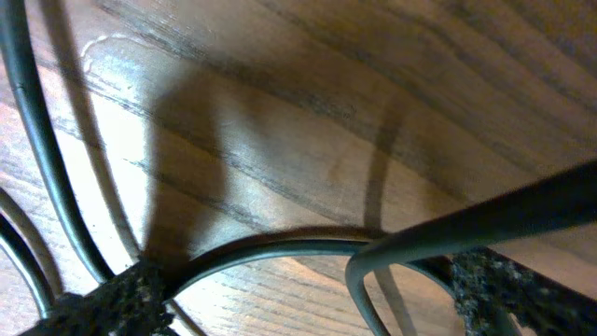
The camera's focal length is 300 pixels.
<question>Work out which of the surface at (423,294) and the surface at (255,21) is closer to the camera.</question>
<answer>surface at (255,21)</answer>
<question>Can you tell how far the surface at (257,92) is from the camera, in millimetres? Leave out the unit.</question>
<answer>68</answer>
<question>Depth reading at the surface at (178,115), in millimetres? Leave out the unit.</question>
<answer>70</answer>
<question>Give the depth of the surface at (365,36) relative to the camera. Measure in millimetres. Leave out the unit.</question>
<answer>63</answer>
